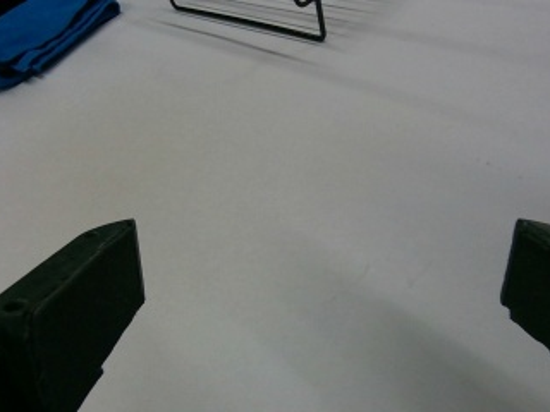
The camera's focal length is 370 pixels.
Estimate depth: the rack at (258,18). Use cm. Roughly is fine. Roughly 33 cm.
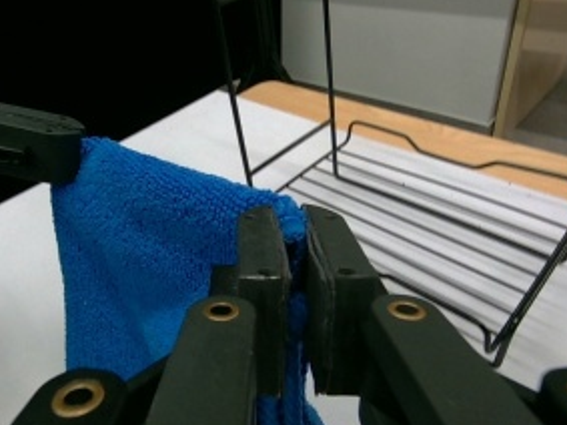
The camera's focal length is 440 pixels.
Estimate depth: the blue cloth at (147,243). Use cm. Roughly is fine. Roughly 16 cm.
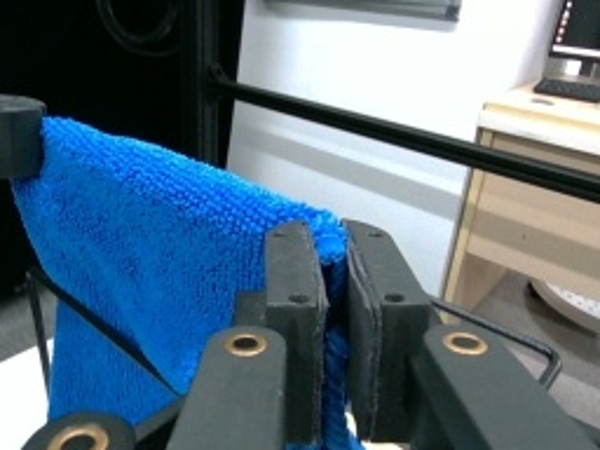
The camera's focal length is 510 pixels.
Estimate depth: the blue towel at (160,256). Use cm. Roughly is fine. Roughly 15 cm.
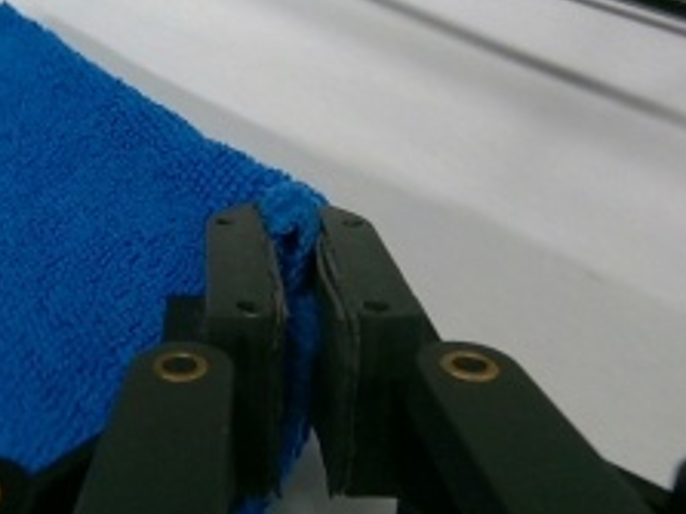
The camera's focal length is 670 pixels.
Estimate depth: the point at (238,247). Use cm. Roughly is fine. Roughly 9 cm.
